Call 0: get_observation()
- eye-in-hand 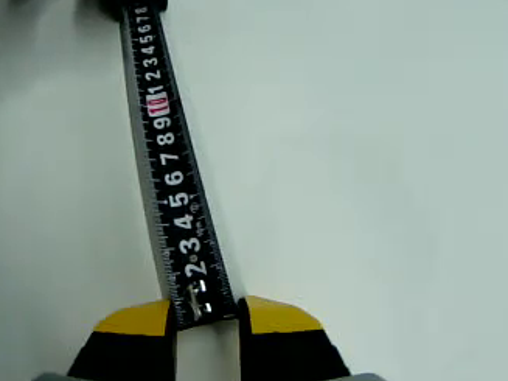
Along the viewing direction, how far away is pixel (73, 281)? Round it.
Approximately 0.13m
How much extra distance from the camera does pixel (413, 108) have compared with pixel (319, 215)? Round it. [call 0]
Approximately 0.03m
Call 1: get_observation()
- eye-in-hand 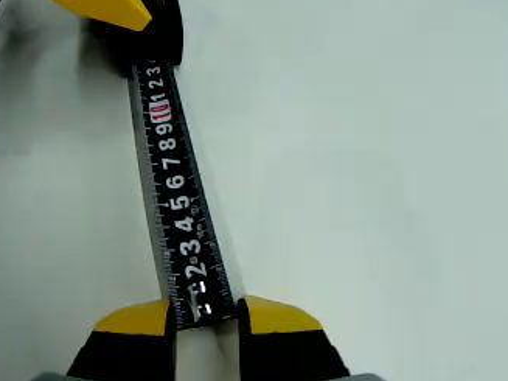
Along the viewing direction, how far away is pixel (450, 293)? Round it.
Approximately 0.14m
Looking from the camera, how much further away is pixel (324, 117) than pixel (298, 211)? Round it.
Approximately 0.02m
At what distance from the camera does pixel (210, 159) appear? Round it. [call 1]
Approximately 0.16m
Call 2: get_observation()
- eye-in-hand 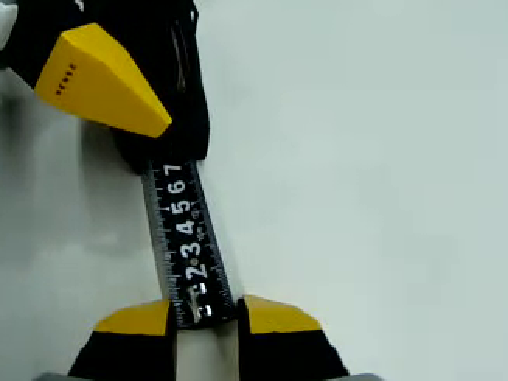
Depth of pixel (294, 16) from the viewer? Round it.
Approximately 0.23m
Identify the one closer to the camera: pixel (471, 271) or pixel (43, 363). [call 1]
Pixel (43, 363)
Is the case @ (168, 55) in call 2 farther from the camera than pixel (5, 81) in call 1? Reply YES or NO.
NO
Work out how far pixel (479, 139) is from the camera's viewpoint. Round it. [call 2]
Approximately 0.18m
